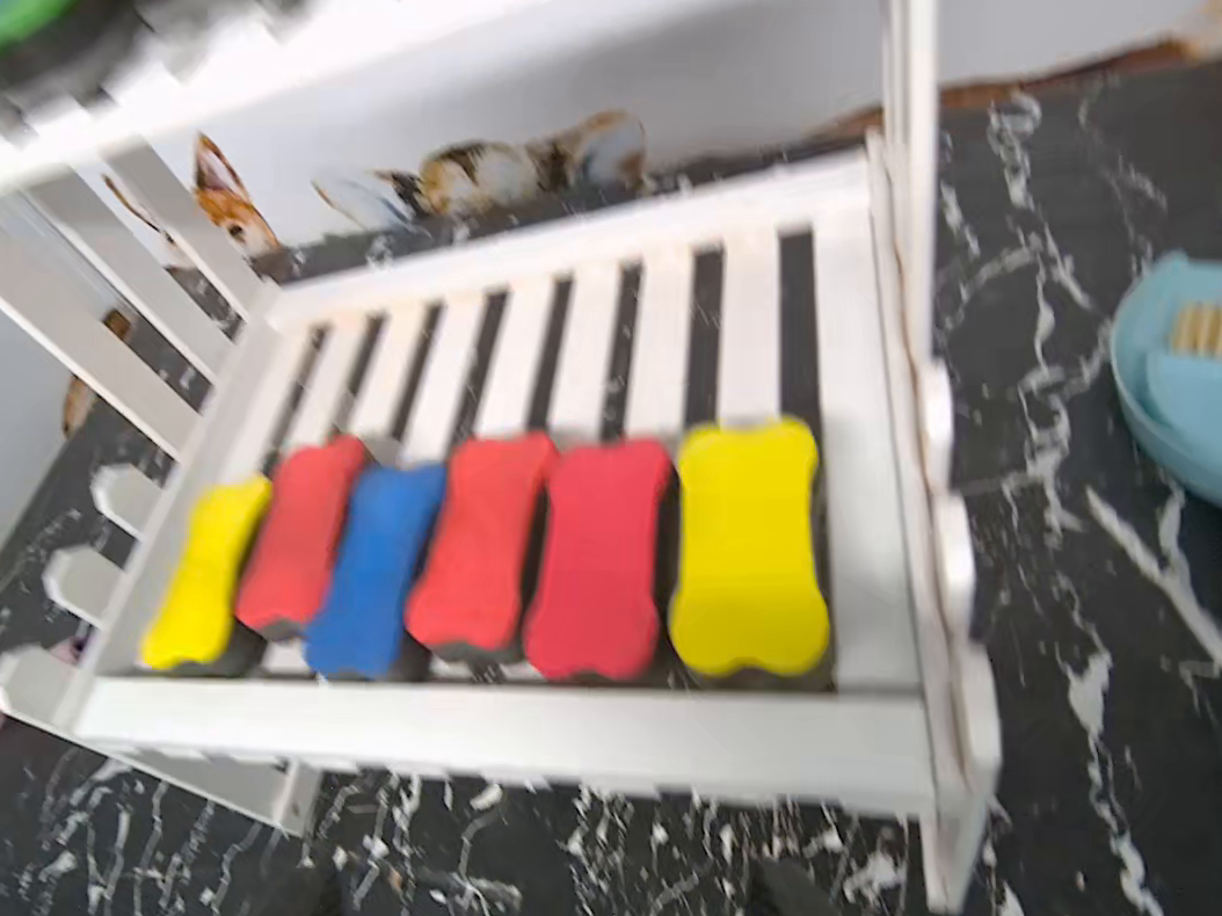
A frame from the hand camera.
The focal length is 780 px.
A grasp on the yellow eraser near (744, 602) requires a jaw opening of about 3 centimeters.
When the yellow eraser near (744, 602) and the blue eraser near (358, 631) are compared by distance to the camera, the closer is the yellow eraser.
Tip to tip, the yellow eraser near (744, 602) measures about 7 centimeters.
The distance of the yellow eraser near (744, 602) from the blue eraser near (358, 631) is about 12 centimeters.
